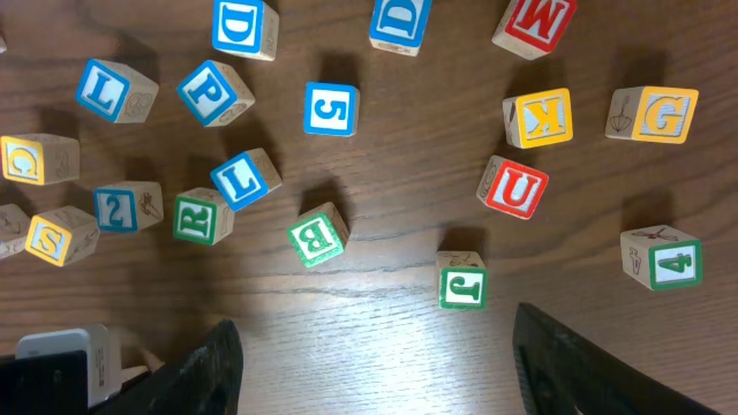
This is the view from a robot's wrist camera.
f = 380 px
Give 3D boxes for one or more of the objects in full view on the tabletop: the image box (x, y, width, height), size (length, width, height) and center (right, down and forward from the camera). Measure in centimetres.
wooden letter block: [605, 86, 94, 58]; [3.5, 3.0, 3.1]; [16.7, -5.6, 22.7] cm
wooden letter block: [503, 89, 70, 60]; [3.5, 3.1, 3.1]; [10.1, -5.5, 23.3] cm
wooden letter block: [620, 225, 82, 65]; [3.6, 3.5, 3.1]; [18.9, 3.1, 24.6] cm
wooden letter block: [76, 59, 83, 64]; [3.5, 3.5, 3.1]; [-16.4, -7.8, 24.7] cm
wooden letter block: [211, 149, 72, 63]; [3.5, 3.0, 3.1]; [-8.0, -2.1, 25.5] cm
wooden letter block: [436, 251, 52, 59]; [3.5, 3.1, 3.0]; [6.2, 4.8, 26.1] cm
wooden letter block: [174, 188, 60, 58]; [3.4, 3.4, 3.1]; [-11.3, 0.3, 26.3] cm
wooden letter block: [95, 181, 69, 52]; [3.4, 3.4, 3.1]; [-16.9, -0.3, 26.6] cm

